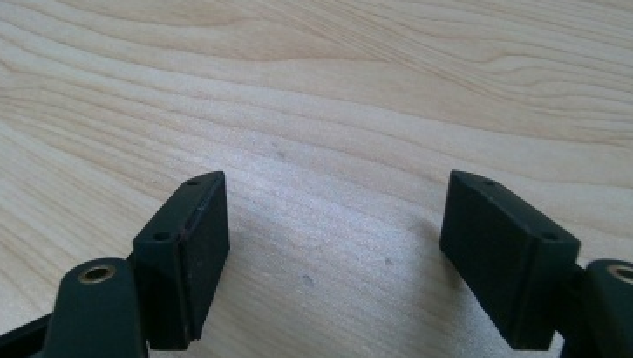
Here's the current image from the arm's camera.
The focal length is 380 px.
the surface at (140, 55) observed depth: 141 millimeters
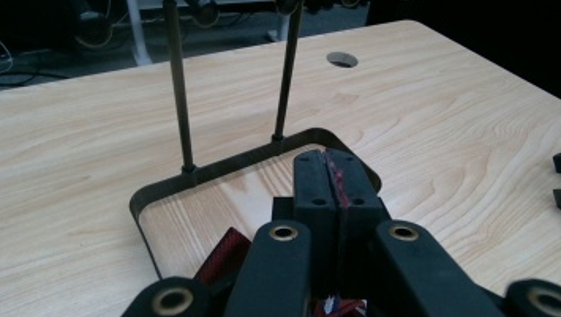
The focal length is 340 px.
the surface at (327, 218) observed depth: 80 millimeters
